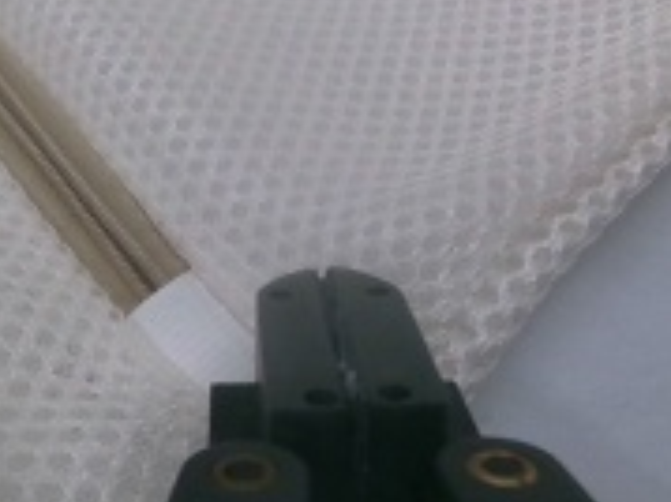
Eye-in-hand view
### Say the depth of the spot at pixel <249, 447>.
About 2.9 inches.

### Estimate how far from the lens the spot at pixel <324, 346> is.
About 3.5 inches.

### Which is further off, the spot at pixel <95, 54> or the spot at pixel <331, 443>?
The spot at pixel <95, 54>.

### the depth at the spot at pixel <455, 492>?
About 2.6 inches.

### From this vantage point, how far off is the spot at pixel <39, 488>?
About 3.8 inches.

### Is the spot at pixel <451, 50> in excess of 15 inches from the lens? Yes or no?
No.

